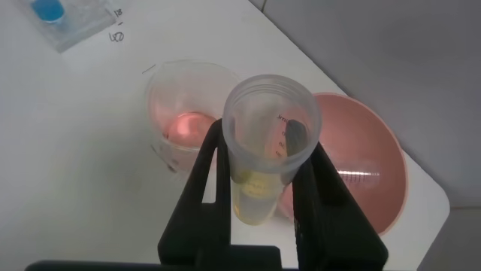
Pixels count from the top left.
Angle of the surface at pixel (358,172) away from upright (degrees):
35
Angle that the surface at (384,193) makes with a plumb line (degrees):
23
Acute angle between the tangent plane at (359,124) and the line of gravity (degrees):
21
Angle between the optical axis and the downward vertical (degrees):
21
